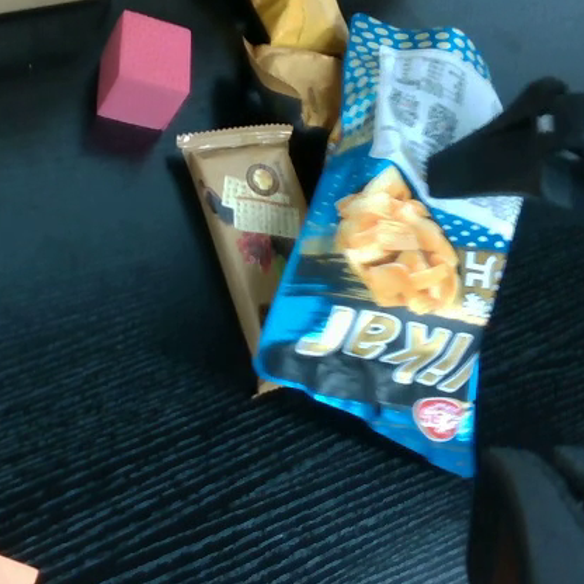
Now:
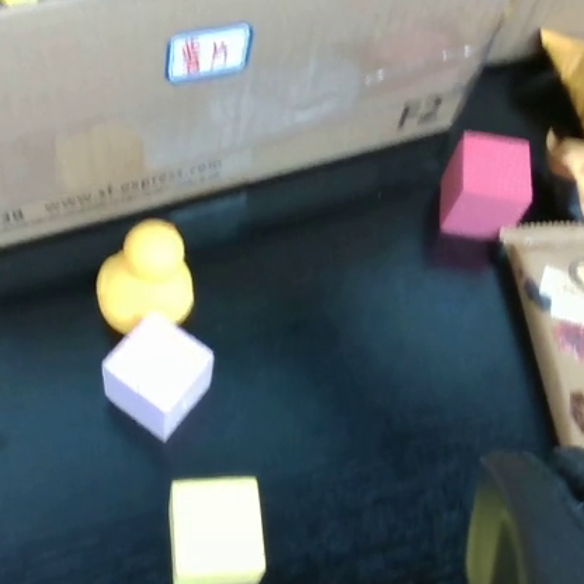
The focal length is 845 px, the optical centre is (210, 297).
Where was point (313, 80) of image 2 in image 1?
out of view
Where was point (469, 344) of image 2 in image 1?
[118, 239]
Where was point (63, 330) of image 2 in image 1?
out of view
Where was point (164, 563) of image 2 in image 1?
out of view
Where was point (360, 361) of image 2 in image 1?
out of view
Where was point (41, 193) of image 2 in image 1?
out of view
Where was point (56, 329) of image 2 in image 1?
out of view
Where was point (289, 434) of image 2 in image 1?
out of view
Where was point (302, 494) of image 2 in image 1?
out of view
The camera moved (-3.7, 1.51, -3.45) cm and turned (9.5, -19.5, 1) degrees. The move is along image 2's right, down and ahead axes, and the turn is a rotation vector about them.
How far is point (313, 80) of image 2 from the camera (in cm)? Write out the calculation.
In image 1: out of view, so can't triangulate
Depth by eye ≈ 41.7 cm
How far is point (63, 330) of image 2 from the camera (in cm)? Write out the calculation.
In image 1: out of view, so can't triangulate
Depth by eye ≈ 42.7 cm
